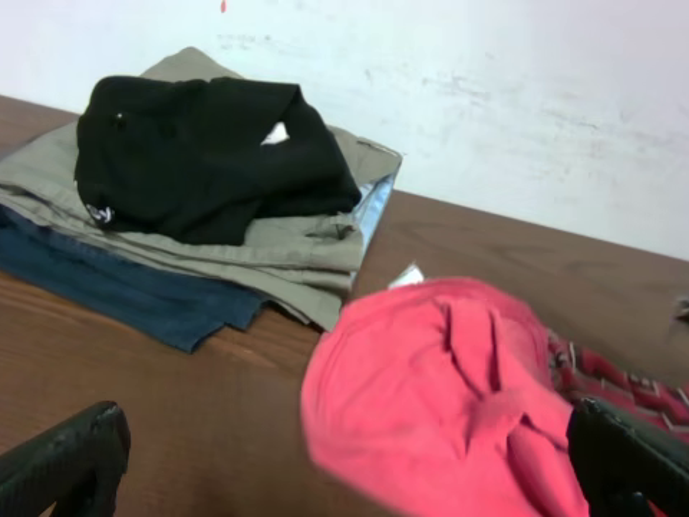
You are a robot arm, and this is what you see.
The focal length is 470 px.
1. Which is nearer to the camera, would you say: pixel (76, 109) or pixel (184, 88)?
pixel (184, 88)
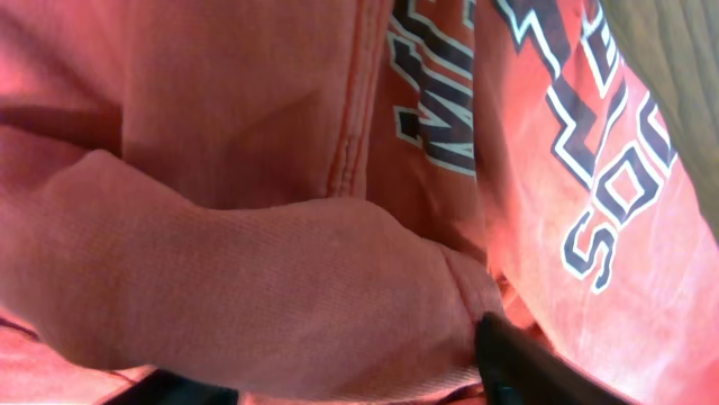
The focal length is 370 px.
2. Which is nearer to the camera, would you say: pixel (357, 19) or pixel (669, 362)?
pixel (357, 19)
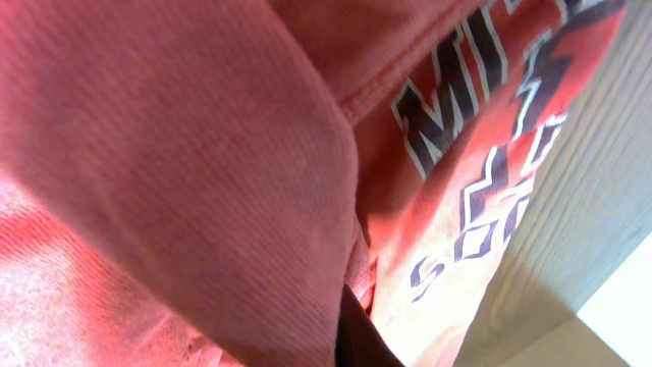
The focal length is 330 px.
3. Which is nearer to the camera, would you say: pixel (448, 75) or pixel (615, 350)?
pixel (448, 75)
